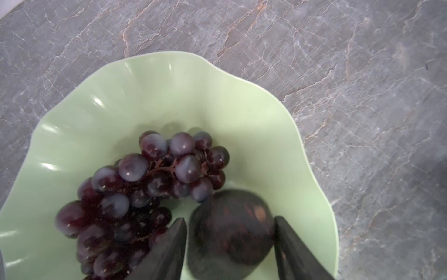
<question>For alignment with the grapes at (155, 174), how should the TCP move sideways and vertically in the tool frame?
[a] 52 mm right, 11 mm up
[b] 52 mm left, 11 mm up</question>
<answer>[b] 52 mm left, 11 mm up</answer>
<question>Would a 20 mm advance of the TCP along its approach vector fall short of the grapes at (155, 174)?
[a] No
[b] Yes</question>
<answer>[b] Yes</answer>
